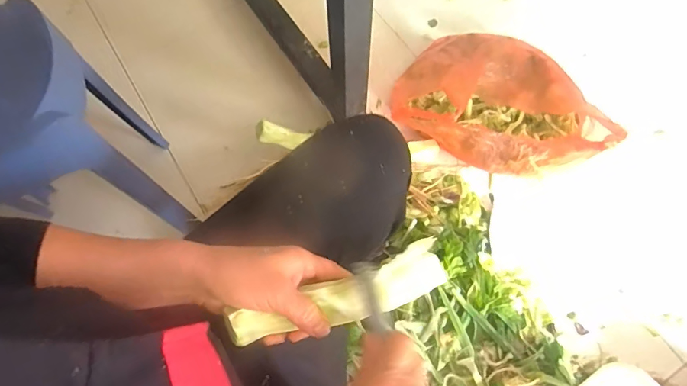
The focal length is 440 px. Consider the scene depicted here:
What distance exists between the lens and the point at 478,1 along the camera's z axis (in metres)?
1.119

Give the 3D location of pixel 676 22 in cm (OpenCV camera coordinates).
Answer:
(82.7, -42.4, 109.3)

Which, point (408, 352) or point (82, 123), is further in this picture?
point (82, 123)

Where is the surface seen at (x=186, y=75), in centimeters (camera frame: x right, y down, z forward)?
(-36.8, -27.7, 103.3)

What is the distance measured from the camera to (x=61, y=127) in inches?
19.37

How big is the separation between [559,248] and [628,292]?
14.2 cm

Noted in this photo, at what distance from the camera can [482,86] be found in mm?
860

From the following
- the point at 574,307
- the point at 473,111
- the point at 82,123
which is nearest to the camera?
the point at 82,123

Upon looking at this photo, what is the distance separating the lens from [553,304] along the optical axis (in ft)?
2.703

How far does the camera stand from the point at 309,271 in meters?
0.385

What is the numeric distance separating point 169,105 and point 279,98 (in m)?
0.251

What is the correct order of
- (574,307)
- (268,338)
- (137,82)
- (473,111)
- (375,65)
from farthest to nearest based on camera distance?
1. (375,65)
2. (137,82)
3. (473,111)
4. (574,307)
5. (268,338)

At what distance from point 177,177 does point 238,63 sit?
0.309 meters

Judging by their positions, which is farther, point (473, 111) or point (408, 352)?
point (473, 111)

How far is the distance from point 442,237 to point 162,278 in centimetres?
56.5

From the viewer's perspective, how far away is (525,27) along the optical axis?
1079 mm

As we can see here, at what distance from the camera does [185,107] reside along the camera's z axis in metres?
1.005

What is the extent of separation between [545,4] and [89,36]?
3.672 ft

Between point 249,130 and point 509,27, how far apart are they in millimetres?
679

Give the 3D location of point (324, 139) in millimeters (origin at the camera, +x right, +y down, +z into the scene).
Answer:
(-19, -54, 448)

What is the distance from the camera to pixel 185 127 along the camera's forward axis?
3.240 feet

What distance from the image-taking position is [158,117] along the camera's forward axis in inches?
38.98
